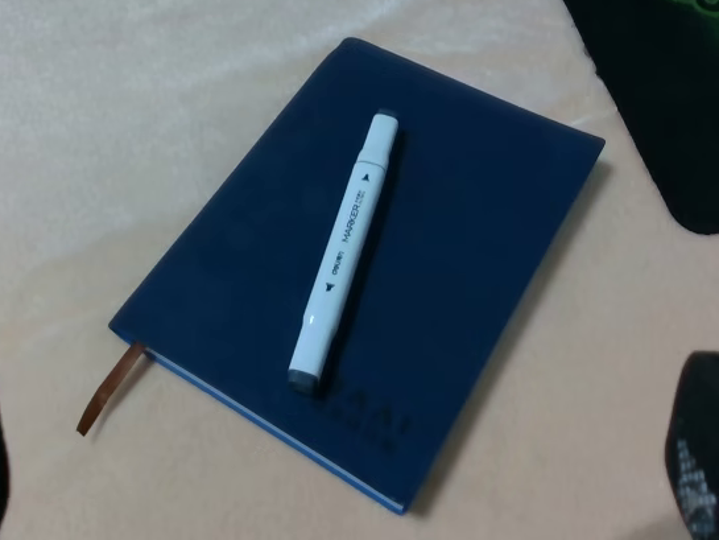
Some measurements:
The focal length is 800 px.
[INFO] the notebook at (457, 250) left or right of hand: right
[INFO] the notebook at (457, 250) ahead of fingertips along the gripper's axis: 23.9 cm
